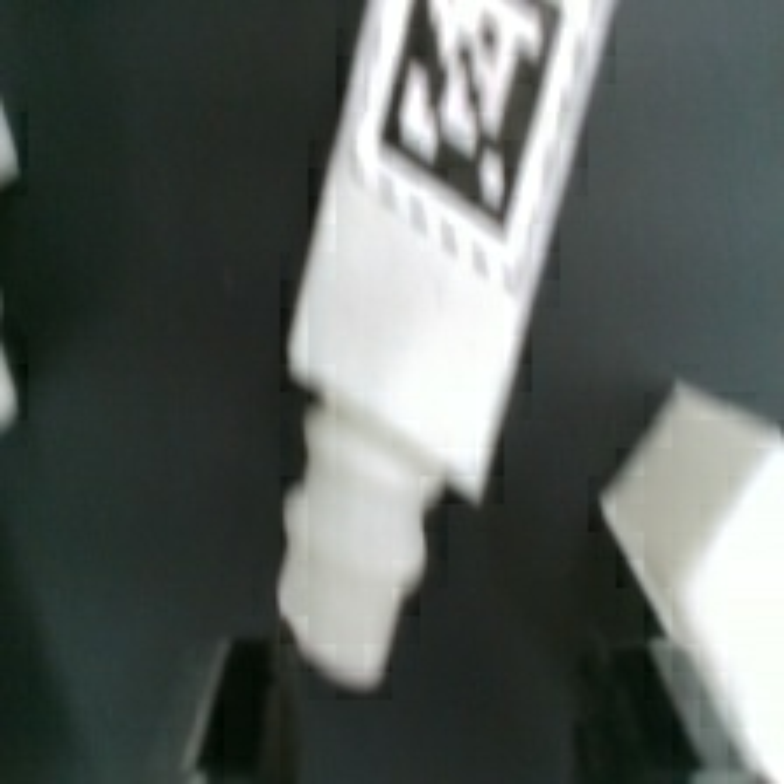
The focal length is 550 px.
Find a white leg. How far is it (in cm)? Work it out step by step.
Position in the image: (414, 316)
Edge pixels: (299, 295), (519, 354)
Size in the image = sqrt((519 - 299)^2 + (354 - 295)^2) = 228 px
True size: about 3.2 cm
Depth = focal length * true size / size in the image = 550 * 3.2 / 228 = 7.7 cm
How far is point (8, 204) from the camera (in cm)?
10.9
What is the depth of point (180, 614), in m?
0.115
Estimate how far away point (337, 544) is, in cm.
8.9
